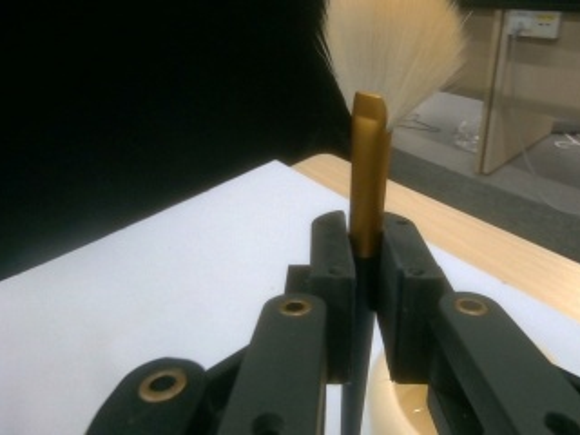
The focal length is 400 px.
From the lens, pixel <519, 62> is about one hundred thirty-eight centimetres away.
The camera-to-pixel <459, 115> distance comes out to two hundred twenty-one centimetres.
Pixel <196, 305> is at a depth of forty centimetres.
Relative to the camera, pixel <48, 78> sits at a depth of seventy-eight centimetres.
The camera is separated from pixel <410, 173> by one hundred eighty-two centimetres.
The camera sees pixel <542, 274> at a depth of thirty-nine centimetres.
